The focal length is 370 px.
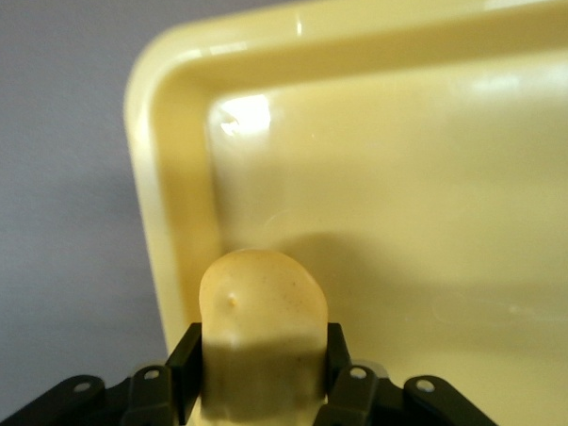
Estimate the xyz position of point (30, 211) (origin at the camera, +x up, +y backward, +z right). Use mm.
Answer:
(1, -232, -161)

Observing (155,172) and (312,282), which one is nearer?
(312,282)

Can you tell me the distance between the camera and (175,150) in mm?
185

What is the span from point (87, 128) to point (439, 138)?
7.33 inches

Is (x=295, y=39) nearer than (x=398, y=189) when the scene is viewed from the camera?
Yes

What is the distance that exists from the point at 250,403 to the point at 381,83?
0.142 m

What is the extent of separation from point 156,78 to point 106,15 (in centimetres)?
5.2

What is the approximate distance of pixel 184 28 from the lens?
0.524 ft

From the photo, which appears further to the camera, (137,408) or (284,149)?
(284,149)

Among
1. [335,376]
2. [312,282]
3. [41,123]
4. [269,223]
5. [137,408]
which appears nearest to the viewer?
[137,408]

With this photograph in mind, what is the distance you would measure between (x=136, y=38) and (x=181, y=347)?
152 mm

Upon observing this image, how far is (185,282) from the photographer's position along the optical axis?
19.2 cm

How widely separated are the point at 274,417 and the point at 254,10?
17.2 cm

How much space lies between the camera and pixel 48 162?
0.219 m

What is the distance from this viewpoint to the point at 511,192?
16.0 centimetres

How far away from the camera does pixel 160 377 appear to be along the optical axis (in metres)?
0.114

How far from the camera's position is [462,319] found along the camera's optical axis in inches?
7.00

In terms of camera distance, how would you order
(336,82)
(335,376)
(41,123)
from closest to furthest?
(335,376) < (336,82) < (41,123)

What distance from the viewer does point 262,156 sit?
0.608ft

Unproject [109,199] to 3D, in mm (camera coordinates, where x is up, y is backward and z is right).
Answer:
(8, -212, -101)

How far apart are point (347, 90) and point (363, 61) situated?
1.4cm

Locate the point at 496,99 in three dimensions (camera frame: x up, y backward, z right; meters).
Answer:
(0.049, -0.155, 0.091)

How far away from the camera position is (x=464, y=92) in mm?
158
